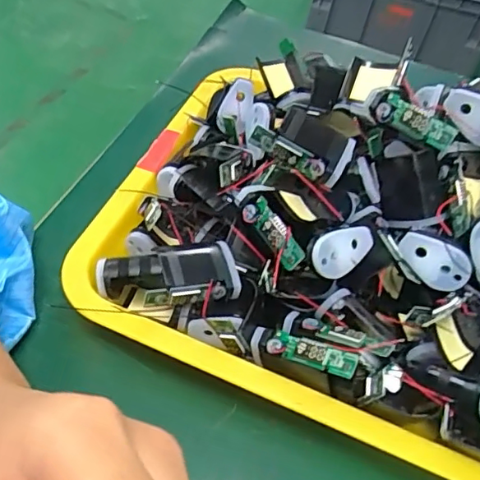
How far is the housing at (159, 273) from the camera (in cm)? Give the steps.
Edge pixels: (95, 272), (238, 271)
True size ≈ 7.7 cm
Size in pixels = √((238 - 95)² + (272 - 271)²) = 143 px
Focal length ≈ 550 px
Depth = focal length × true size / size in pixels = 550 × 7.7 / 143 = 29.6 cm
